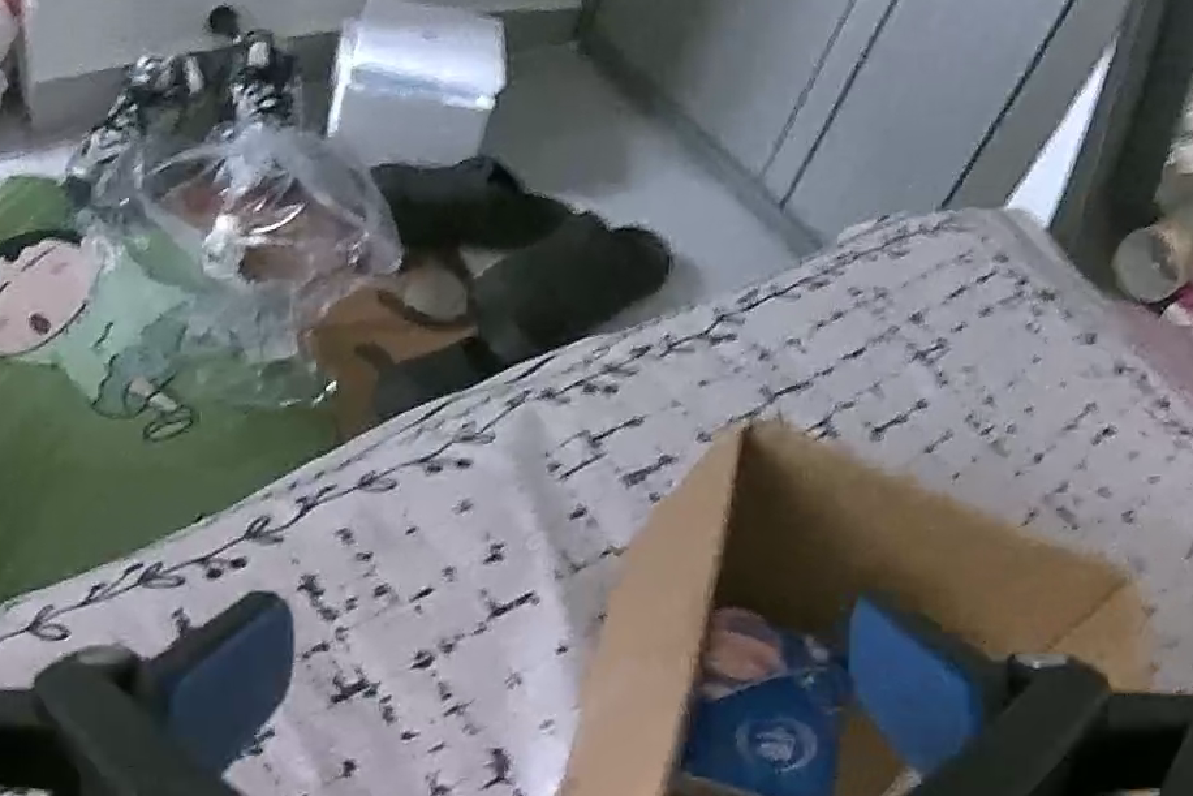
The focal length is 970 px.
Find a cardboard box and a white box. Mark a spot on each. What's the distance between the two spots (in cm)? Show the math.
Cardboard box: at (779, 525), depth ≈ 30.4 cm
White box: at (417, 72), depth ≈ 115.3 cm
Gap in the image plane ≈ 49.6 cm
Depth gap = 115.3 - 30.4 = 84.9 cm
Straight-line distance = √(gap in the image plane² + depth gap²) = √(49.6² + 84.9²) = 98.3 cm
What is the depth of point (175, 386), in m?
0.892
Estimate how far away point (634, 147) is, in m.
1.454
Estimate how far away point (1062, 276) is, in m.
0.591
